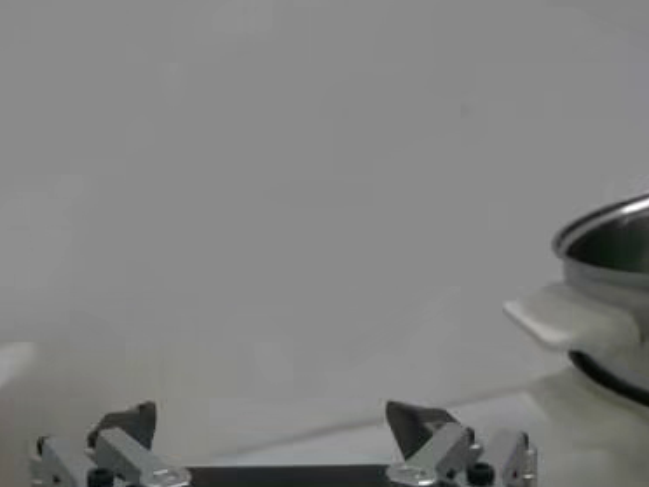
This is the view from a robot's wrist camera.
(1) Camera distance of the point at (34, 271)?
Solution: It's roughly 640 millimetres from the lens.
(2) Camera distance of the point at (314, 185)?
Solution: It's roughly 649 millimetres from the lens.
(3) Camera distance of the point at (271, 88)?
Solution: It's roughly 634 millimetres from the lens.
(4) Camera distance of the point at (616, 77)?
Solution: It's roughly 651 millimetres from the lens.
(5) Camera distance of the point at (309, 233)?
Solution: It's roughly 655 millimetres from the lens.
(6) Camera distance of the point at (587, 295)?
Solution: It's roughly 349 millimetres from the lens.
